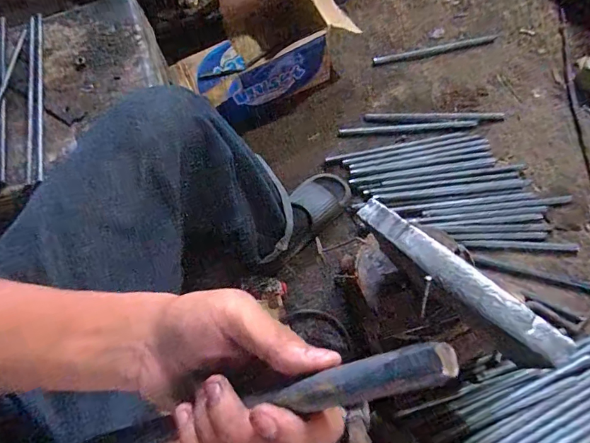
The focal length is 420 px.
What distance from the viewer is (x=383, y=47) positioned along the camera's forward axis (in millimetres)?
1080

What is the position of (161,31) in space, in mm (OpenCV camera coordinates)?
(-364, -515, 1130)

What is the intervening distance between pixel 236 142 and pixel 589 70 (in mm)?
960

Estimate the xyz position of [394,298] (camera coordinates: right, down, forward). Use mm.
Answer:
(166, 127, 690)

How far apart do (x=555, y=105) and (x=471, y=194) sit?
1.177 ft

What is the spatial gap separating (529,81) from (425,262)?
0.774 metres

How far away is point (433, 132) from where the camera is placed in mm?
1002

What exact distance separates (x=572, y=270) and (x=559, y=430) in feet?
1.048

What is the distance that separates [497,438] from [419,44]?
3.022 ft

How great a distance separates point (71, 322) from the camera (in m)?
0.265

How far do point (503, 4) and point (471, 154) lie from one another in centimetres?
49.2

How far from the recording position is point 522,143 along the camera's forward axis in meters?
0.980

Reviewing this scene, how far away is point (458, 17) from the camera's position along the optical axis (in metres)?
1.125

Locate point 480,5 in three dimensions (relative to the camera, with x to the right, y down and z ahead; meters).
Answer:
(0.507, -0.590, 1.140)

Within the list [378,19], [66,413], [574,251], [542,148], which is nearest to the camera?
[66,413]

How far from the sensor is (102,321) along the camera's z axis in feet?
0.851

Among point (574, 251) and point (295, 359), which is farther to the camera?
point (574, 251)

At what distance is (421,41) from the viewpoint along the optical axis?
1098 mm

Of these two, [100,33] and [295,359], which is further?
[100,33]

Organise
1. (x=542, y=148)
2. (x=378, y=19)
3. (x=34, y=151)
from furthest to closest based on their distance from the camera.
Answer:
(x=378, y=19), (x=542, y=148), (x=34, y=151)

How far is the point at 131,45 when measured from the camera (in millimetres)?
648

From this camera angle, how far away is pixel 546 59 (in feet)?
3.528

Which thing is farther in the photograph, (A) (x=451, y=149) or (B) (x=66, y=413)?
(A) (x=451, y=149)
